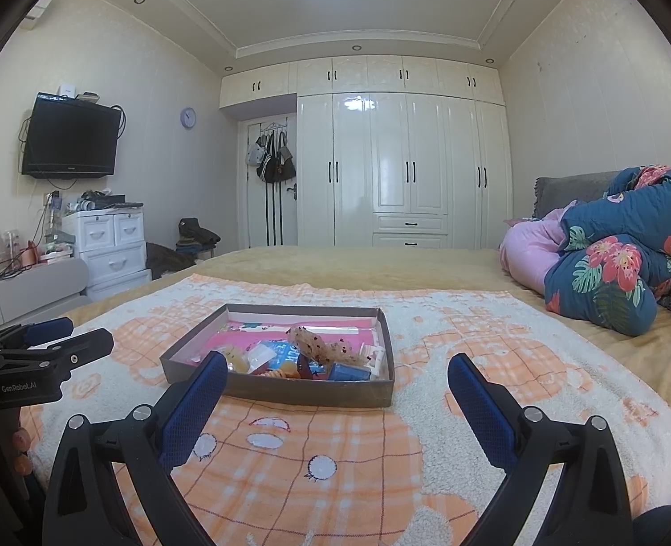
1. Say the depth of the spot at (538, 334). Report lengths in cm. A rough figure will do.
40 cm from the camera.
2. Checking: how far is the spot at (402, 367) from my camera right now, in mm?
I'd say 355 mm.
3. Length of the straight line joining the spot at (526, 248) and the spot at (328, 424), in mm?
I'd say 839 mm.
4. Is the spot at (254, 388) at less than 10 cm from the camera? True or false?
false
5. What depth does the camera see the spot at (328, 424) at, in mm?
254 mm, roughly.
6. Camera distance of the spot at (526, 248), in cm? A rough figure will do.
It's roughly 74 cm from the lens.
